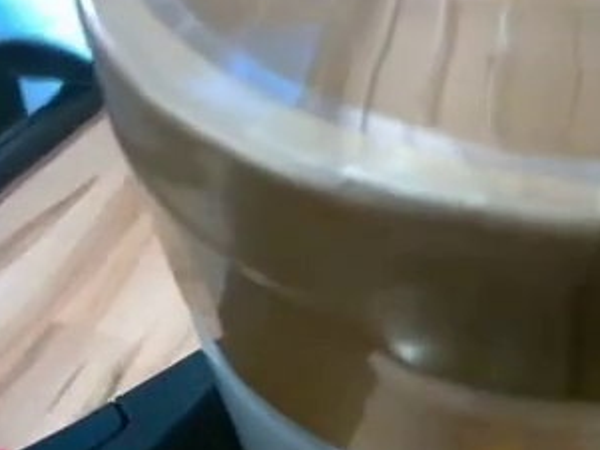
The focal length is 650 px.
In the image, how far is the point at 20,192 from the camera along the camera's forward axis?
1.492ft

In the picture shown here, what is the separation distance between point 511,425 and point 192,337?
31.0cm

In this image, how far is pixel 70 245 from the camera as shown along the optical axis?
0.412m

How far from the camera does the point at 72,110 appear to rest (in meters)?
0.522

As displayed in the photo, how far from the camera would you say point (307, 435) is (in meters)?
0.069

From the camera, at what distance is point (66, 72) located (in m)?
0.531

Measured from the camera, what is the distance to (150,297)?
37.6 cm

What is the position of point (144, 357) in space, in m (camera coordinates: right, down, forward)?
(-0.077, 0.068, 0.343)

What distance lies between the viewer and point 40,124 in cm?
50.2

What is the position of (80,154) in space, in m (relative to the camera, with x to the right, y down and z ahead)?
(-0.155, -0.051, 0.495)

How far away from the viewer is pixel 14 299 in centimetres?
37.5

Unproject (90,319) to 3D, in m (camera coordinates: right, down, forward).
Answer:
(-0.109, 0.051, 0.363)

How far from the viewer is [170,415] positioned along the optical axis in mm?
73
